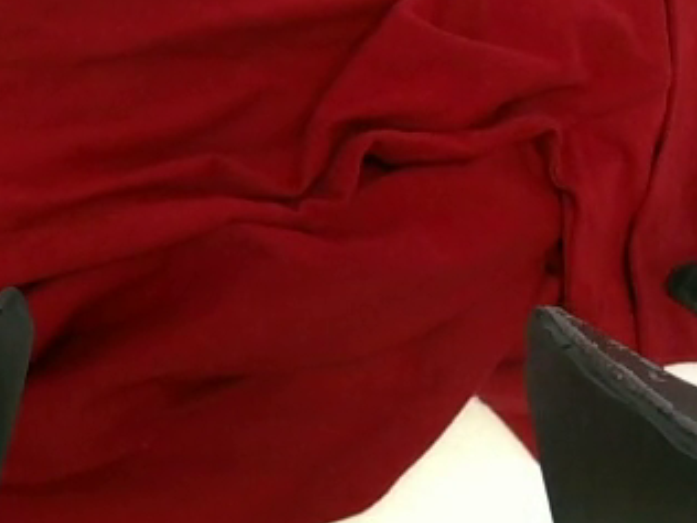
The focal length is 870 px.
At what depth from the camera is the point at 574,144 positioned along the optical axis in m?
0.362

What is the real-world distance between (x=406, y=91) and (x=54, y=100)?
0.422ft

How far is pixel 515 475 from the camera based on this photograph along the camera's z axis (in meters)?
0.402

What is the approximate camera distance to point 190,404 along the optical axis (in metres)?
0.309

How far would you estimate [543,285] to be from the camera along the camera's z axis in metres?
0.366

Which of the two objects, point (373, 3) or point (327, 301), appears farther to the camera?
point (373, 3)

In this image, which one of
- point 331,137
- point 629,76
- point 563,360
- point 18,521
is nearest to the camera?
point 563,360

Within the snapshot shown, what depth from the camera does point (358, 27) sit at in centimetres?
33.6

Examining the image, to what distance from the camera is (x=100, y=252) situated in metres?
0.270

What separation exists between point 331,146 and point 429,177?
0.129 ft

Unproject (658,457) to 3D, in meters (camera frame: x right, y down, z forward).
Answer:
(0.033, 0.021, 0.095)

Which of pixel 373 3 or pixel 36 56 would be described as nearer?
pixel 36 56

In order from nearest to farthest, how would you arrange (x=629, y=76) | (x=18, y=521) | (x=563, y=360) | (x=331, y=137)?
(x=563, y=360) → (x=18, y=521) → (x=331, y=137) → (x=629, y=76)

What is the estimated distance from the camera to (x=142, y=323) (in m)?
0.280

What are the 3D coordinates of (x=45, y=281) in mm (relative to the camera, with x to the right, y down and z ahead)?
(-96, 6, 268)

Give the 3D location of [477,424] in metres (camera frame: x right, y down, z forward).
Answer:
(0.057, 0.072, 0.389)

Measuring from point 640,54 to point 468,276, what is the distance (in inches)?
5.08

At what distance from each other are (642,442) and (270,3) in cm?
25.7

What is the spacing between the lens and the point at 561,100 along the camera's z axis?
356 millimetres

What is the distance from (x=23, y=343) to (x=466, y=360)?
229 mm

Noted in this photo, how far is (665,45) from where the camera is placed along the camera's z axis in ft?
1.258

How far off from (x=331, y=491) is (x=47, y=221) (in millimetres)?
148

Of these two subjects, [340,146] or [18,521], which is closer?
[18,521]
